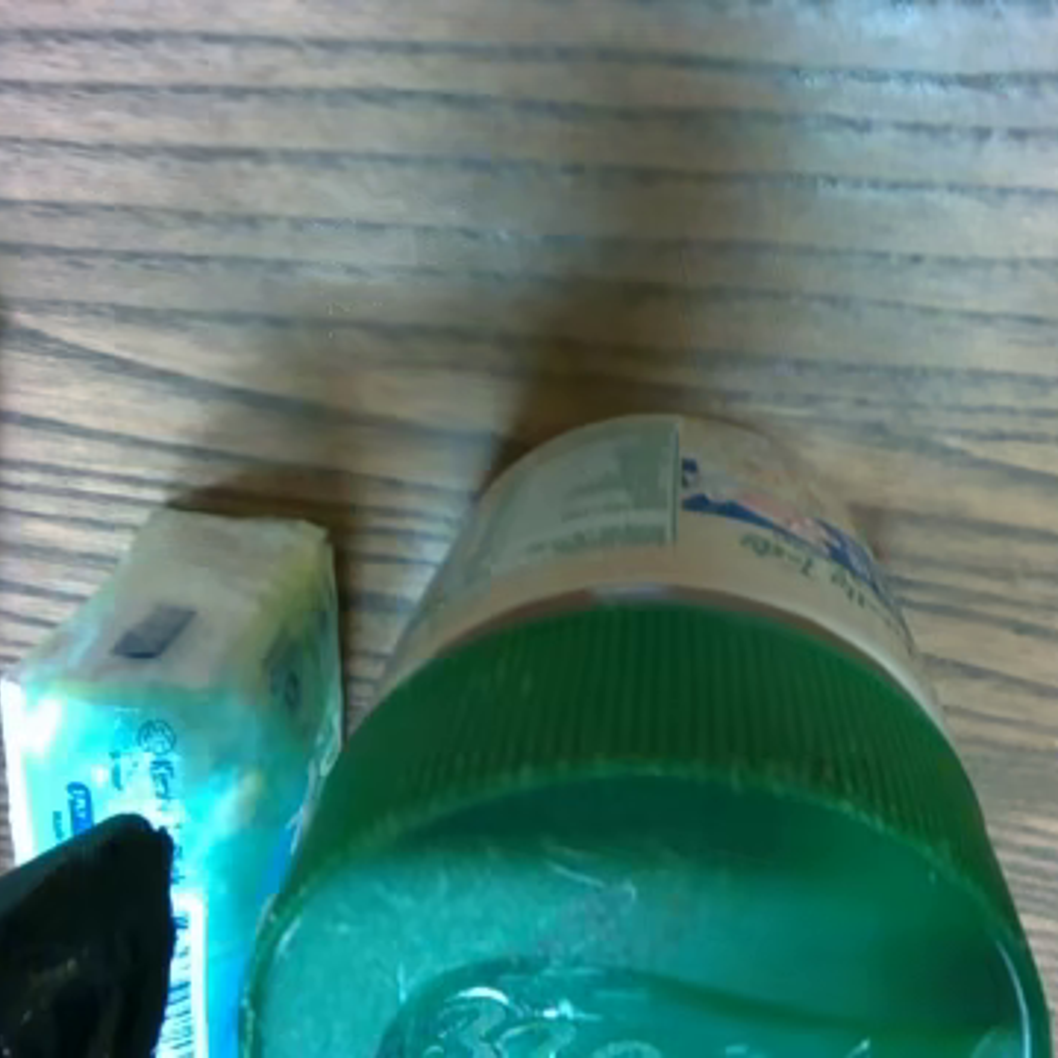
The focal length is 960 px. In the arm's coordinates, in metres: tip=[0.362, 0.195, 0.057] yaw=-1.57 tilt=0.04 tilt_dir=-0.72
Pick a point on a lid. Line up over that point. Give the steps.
Lid: at (653, 853)
Going straight down, the gripper lands at: (662, 589)
Error right in the image ≈ -0.002 m
Error up in the image ≈ 0.022 m (measured in the arm's xy plane; from this camera angle, the point appears below the landing spot)
Image right, in the arm's axes = (cos(yaw), sin(yaw)) = (cos(-1.57), sin(-1.57)) = (0.001, -1.000)
Image up, in the arm's axes = (-sin(yaw), cos(yaw)) = (1.000, 0.001)
Move = error right · image right + error up · image up = -0.002 · (0.001, -1.000) + 0.022 · (1.000, 0.001) = (0.022, 0.002) m
Target = tip + move = (0.362, 0.195) + (0.022, 0.002) = (0.384, 0.197) m
Distance to move = √(0.022² + 0.002²) = 0.022 m
Lined up already (within 0.02 m)? 0.022 ≥ 0.02, so no
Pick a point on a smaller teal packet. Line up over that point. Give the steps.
Smaller teal packet: at (180, 721)
Going straight down, the gripper lands at: (662, 589)
Error right in the image ≈ -0.054 m
Error up in the image ≈ 0.008 m (measured in the arm's xy plane; from this camera angle, the point appears below the landing spot)
Image right, in the arm's axes = (cos(yaw), sin(yaw)) = (cos(-1.57), sin(-1.57)) = (0.001, -1.000)
Image up, in the arm's axes = (-sin(yaw), cos(yaw)) = (1.000, 0.001)
Move = error right · image right + error up · image up = -0.054 · (0.001, -1.000) + 0.008 · (1.000, 0.001) = (0.008, 0.054) m
Target = tip + move = (0.362, 0.195) + (0.008, 0.054) = (0.370, 0.249) m
Distance to move = √(0.008² + 0.054²) = 0.055 m
Lined up already (within 0.02 m)? 0.055 ≥ 0.02, so no
